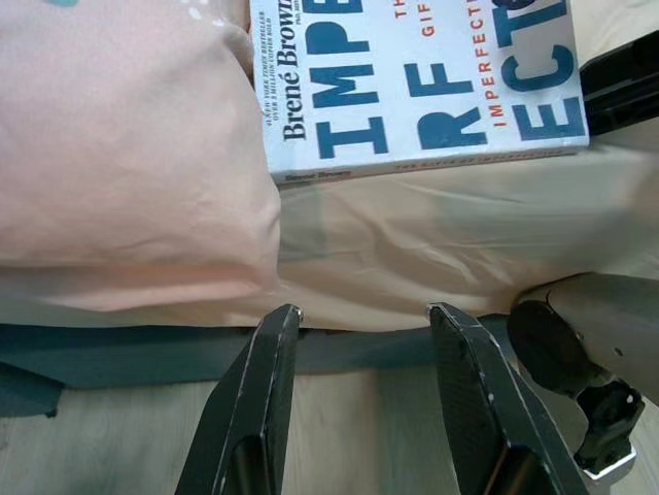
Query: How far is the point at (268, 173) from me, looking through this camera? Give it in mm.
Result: The point at (268, 173) sits about 220 millimetres away.
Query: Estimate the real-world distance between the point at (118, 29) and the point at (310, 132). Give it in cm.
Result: Roughly 10.9 centimetres.
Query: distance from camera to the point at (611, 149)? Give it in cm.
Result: About 26.0 centimetres from the camera.
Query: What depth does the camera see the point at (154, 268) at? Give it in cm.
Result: 20.4 centimetres.
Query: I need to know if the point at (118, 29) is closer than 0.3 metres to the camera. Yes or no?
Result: yes
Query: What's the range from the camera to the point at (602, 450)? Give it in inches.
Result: 14.1 inches, roughly.
